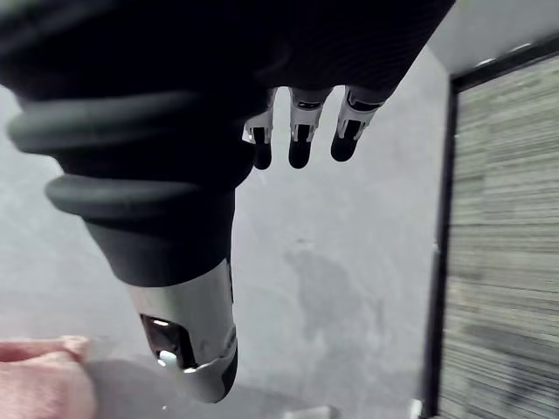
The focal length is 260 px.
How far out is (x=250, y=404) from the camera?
32.9 cm

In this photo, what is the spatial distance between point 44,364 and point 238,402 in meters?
0.21

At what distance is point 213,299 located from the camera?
0.07 metres

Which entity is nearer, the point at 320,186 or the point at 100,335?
the point at 100,335

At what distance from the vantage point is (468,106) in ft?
2.25

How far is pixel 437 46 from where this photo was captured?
639 mm

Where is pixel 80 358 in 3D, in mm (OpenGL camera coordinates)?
(-169, -124, -232)

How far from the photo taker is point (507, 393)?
1.575ft

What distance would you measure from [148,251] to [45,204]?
236 mm

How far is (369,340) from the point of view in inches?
18.39

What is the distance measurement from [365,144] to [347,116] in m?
0.39

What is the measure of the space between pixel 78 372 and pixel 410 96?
734 mm

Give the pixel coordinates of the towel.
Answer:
(39,381)

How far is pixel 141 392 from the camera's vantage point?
259 millimetres

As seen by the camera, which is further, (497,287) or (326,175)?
(497,287)

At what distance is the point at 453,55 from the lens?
652mm

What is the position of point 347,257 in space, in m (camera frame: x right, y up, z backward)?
(0.127, -0.067, -0.444)

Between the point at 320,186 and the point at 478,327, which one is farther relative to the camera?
the point at 478,327
